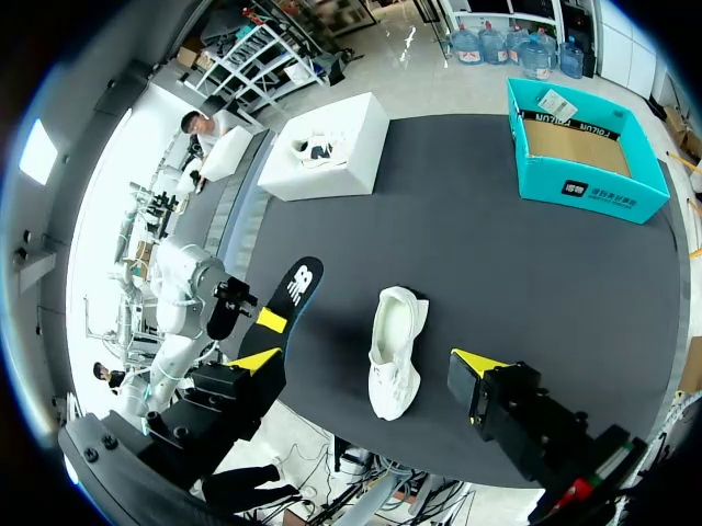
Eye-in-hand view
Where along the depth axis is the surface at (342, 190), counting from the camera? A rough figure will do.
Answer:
~25 inches.
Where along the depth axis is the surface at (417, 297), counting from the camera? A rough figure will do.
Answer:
~20 inches.
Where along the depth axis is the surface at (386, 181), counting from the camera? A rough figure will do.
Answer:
~24 inches.
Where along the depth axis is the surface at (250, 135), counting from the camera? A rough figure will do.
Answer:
~46 inches.
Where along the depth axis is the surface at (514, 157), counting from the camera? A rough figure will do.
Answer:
~18 inches.
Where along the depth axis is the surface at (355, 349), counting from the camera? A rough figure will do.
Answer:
~21 inches.
